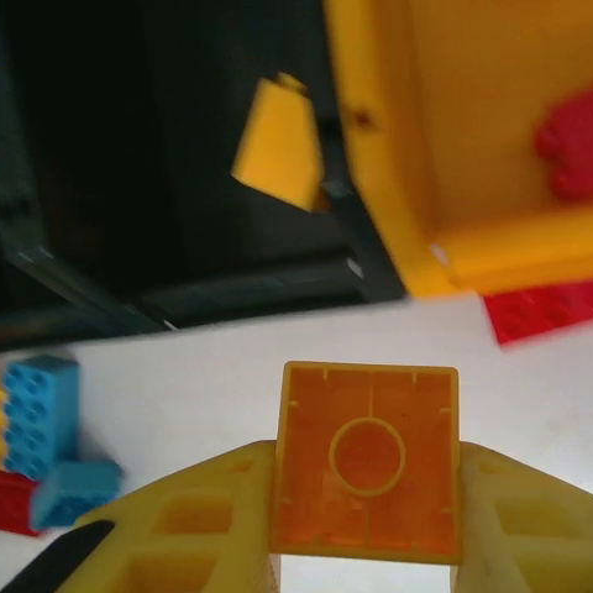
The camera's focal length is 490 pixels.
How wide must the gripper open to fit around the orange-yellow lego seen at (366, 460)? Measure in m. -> 0.030m
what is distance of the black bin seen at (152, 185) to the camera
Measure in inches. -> 8.6in
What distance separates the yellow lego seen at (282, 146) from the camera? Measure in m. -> 0.181m
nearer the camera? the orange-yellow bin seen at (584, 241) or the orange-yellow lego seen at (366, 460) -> The orange-yellow lego
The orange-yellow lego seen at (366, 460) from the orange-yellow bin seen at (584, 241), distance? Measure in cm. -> 10.9cm
